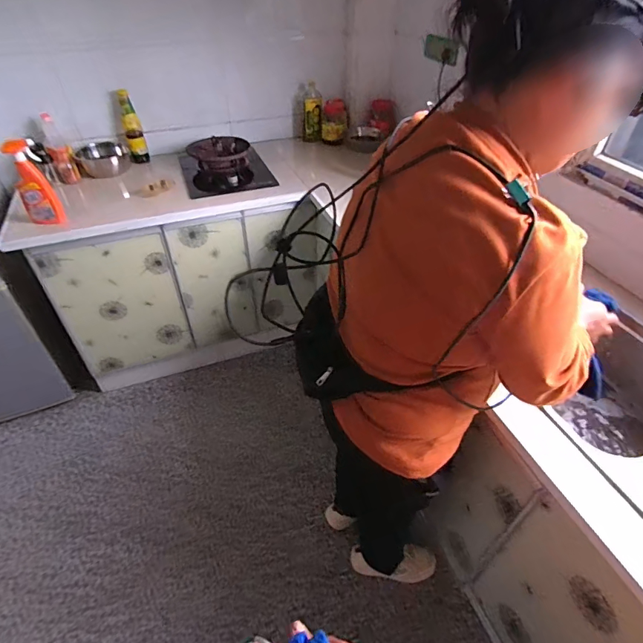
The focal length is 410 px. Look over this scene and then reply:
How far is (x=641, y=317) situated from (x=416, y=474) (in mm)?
734

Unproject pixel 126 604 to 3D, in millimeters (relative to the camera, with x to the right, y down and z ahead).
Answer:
(-585, 848, 1244)

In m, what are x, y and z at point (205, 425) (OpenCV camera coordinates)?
(-0.486, 0.434, 1.735)

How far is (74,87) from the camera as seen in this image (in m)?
1.645

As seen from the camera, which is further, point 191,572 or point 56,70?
point 56,70

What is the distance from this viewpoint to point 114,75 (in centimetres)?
170.0

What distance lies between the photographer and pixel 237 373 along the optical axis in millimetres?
1873

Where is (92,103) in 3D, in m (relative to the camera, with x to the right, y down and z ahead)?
(-0.942, -0.896, 1.705)

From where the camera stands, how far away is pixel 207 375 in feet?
6.109

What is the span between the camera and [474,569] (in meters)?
1.059

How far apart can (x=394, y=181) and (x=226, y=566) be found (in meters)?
1.305

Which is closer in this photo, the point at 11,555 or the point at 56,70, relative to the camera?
the point at 11,555

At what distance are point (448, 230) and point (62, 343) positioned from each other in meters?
1.633

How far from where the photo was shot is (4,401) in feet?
5.865

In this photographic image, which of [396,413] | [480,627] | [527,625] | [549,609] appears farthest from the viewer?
[480,627]

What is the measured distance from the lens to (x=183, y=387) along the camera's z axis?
1831 mm

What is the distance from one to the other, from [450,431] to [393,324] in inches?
9.29

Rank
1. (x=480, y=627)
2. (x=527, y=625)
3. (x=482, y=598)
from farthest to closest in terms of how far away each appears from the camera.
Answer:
(x=480, y=627), (x=482, y=598), (x=527, y=625)

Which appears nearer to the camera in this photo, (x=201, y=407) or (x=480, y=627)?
(x=480, y=627)

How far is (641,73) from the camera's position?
49.4 cm

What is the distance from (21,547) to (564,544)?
62.60 inches

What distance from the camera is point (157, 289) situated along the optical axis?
1556 mm

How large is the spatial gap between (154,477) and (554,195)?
1.655 m
